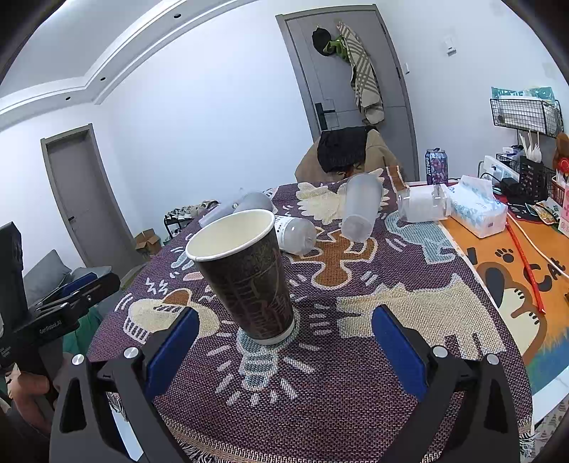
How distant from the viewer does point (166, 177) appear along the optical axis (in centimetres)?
206.8

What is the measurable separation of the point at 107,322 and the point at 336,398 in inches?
17.42

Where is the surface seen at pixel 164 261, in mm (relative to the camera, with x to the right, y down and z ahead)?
(-300, 43, 485)

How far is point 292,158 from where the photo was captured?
1.79 meters

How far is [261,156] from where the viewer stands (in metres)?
1.82

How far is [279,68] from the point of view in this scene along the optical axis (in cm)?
138.2

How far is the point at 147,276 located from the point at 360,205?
19.03 inches

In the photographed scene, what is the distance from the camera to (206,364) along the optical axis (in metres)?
0.22

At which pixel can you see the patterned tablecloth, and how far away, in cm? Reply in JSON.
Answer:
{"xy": [320, 399], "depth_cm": 16.1}

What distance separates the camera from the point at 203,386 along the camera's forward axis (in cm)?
19.4

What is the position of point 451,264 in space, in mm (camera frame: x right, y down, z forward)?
(237, 29, 244)

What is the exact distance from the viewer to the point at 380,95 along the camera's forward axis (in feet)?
4.22

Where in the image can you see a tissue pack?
(477,210)

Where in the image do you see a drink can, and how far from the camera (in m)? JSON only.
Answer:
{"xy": [436, 166], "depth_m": 0.429}

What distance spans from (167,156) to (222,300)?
231.7 centimetres

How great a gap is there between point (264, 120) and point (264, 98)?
7.77 inches

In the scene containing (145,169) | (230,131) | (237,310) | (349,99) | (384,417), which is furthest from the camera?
(145,169)

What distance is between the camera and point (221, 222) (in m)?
0.23

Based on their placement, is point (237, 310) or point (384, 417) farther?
point (237, 310)

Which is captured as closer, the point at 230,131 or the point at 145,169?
the point at 230,131
